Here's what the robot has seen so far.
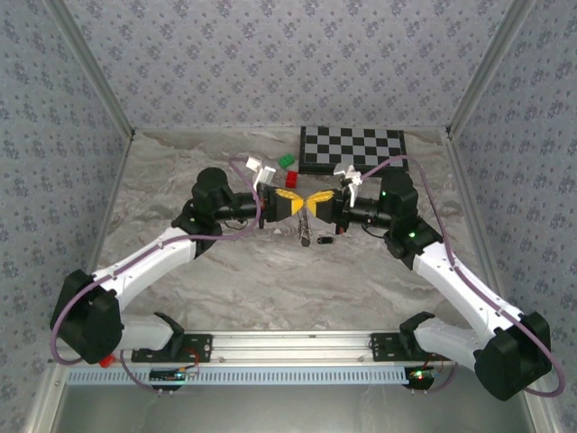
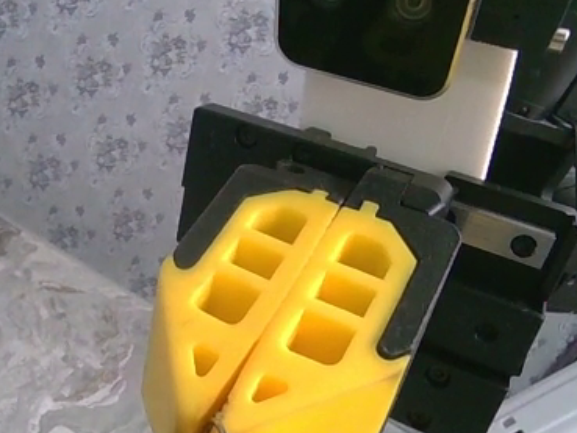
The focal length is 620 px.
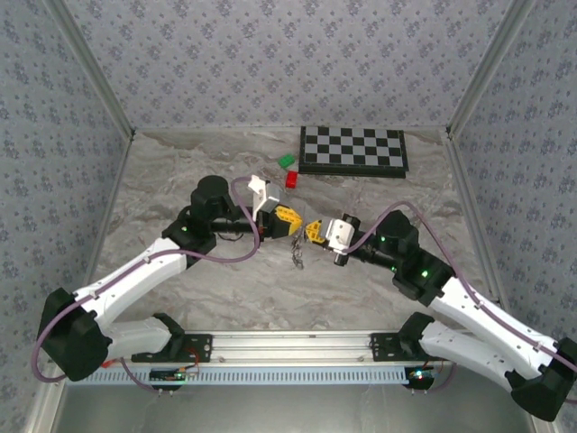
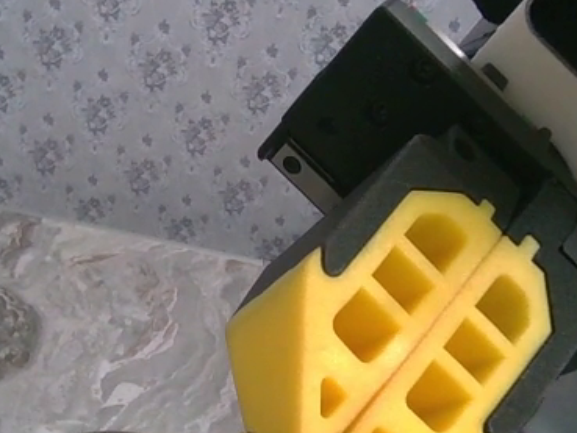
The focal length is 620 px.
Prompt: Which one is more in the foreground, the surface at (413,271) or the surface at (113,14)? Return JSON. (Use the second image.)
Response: {"value": "surface at (413,271)"}

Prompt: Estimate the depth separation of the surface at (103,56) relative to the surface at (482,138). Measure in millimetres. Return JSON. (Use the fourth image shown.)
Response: {"value_mm": 519}

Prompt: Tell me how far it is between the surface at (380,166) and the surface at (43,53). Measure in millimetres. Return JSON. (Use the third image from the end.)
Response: {"value_mm": 604}

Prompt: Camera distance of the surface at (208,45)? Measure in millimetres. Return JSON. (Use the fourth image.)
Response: {"value_mm": 656}

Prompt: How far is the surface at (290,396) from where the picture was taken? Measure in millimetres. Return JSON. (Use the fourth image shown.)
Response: {"value_mm": 104}

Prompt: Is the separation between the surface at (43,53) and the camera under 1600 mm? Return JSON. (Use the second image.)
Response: {"value": true}

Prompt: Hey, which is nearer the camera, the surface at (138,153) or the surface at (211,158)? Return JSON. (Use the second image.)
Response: {"value": "surface at (211,158)"}

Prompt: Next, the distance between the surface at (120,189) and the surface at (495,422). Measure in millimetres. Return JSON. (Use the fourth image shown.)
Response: {"value_mm": 667}

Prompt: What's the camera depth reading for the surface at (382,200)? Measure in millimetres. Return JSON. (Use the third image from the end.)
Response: {"value_mm": 141}

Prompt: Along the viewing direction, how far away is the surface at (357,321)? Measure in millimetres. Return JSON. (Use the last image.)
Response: {"value_mm": 116}

